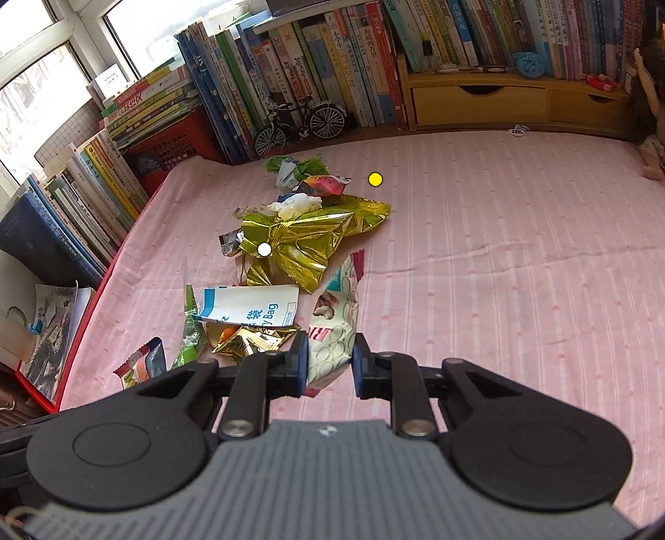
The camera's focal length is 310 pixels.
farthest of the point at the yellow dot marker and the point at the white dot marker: the point at the yellow dot marker
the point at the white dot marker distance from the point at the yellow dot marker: 0.199 metres
